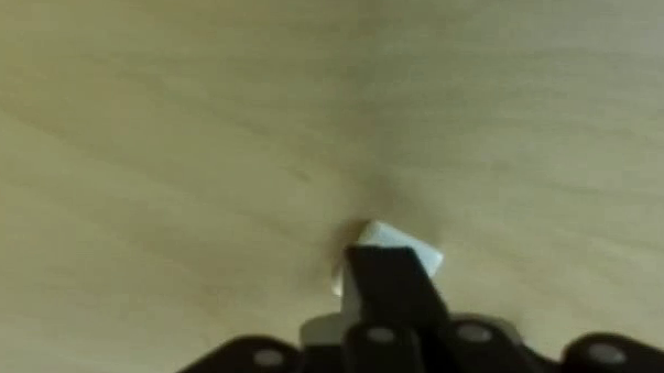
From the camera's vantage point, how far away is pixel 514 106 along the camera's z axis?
176 millimetres

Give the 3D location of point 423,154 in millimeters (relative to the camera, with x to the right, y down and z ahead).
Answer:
(19, -7, 177)

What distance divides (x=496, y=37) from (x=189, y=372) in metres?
0.095

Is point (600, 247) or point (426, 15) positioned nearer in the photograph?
point (426, 15)

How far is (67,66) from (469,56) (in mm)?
81

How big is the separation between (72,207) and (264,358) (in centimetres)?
7.0

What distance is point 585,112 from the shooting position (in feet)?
0.590

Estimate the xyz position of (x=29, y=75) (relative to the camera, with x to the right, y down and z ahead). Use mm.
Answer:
(-60, -22, 155)

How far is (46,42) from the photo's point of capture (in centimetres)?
15.3

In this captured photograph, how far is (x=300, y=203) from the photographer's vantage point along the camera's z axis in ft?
0.577

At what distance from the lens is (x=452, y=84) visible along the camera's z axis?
0.563 feet

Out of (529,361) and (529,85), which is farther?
(529,85)

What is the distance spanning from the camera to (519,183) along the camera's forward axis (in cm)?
18.4

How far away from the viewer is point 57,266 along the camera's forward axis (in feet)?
0.564

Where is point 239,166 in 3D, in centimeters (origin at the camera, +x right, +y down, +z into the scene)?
(-2.0, -0.4, 17.0)

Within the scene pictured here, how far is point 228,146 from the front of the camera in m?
0.168

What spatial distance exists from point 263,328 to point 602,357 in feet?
0.276

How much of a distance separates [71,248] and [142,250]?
0.016 meters

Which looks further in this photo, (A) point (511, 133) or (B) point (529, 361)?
(A) point (511, 133)

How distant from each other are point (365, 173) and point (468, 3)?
4.0 cm

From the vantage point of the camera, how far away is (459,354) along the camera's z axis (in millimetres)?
125

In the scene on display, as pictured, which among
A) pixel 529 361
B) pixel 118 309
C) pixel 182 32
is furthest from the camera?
pixel 118 309

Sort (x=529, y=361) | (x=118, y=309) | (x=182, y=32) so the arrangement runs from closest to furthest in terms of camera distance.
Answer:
(x=529, y=361) < (x=182, y=32) < (x=118, y=309)
